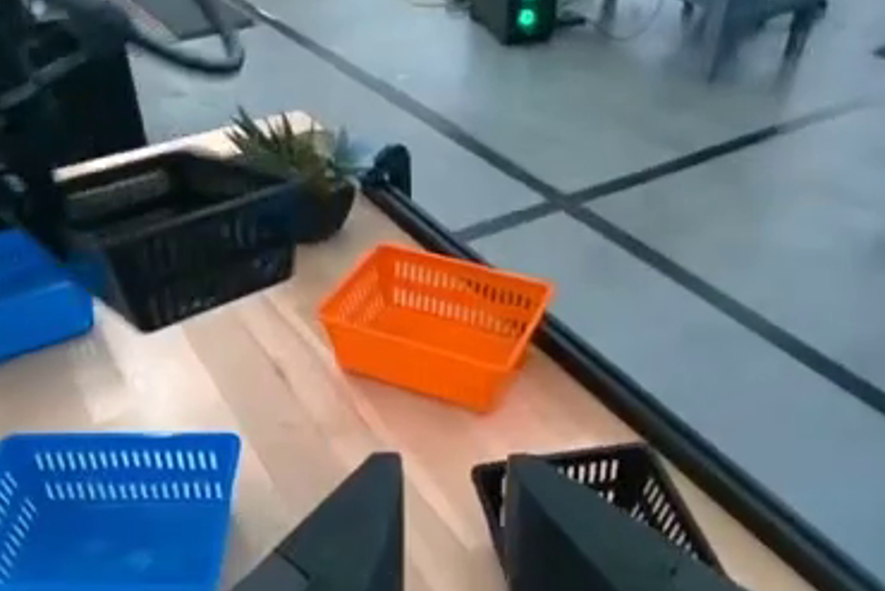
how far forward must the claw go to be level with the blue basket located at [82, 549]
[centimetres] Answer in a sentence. Projected onto the approach axis, the distance from the fingertips to the blue basket located at [82, 549] comes to 32.0 cm.
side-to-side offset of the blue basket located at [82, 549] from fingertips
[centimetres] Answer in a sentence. In the left-right direction, the blue basket located at [82, 549] is displaced from the claw by 19.4 cm left.
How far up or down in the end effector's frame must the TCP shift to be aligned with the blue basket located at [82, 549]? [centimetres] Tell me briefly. The gripper should go 22.2 cm down.
